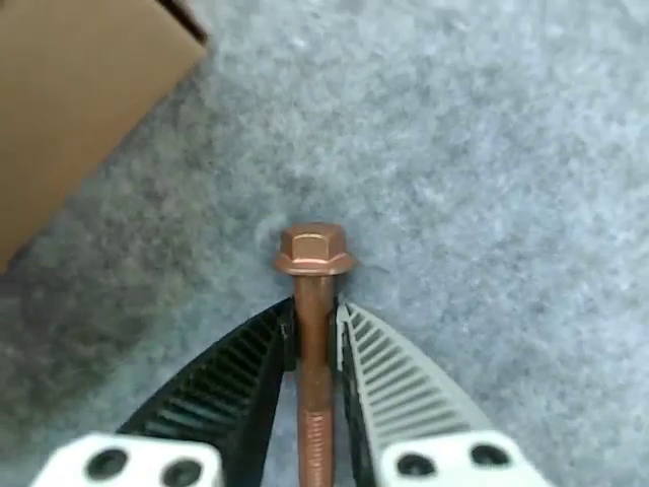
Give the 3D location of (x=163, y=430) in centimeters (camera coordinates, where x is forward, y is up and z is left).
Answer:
(8.0, -3.3, 2.8)

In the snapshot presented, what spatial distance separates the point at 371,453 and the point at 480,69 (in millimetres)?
92

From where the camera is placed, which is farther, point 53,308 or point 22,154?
point 53,308

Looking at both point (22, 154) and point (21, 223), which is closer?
point (22, 154)

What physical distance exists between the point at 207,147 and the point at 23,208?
0.04 meters

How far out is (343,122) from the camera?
0.12 m

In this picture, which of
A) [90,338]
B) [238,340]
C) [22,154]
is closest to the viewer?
[22,154]

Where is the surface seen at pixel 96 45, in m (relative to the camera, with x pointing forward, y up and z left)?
(0.074, 0.032, 0.037)

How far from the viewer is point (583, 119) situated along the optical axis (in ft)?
0.38

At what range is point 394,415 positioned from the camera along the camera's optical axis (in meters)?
0.08

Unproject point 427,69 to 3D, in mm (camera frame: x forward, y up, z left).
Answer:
(114, 43, -25)

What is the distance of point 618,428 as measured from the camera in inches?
5.04

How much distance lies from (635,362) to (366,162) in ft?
0.30

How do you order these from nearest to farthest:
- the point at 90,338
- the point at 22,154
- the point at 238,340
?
the point at 22,154
the point at 238,340
the point at 90,338

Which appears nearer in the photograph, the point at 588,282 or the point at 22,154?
the point at 22,154

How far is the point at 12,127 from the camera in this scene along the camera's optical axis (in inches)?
2.90

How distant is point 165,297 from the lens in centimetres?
12.4

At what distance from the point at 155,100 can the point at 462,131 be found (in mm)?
76

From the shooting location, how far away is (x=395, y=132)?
4.58 inches

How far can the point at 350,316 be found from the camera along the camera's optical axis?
115 millimetres

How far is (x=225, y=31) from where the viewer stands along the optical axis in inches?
4.39

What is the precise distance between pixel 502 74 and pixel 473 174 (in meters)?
0.03

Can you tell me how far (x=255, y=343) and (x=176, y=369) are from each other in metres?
0.04
